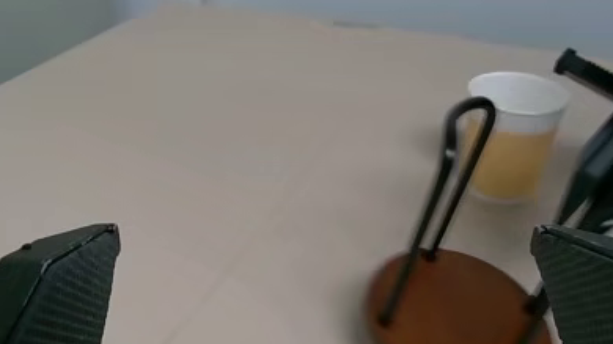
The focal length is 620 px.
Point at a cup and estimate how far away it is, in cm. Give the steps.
Position in the image: (532, 101)
Edge pixels: (518, 73), (518, 201)
Apparent span = 201 − 73 = 128 px
Actual span ≈ 9.3 cm
Depth = focal length × actual span / apparent span = 620 × 9.3 / 128 = 45.0 cm
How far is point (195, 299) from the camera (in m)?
0.38
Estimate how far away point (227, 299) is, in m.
0.38
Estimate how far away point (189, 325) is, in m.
0.36
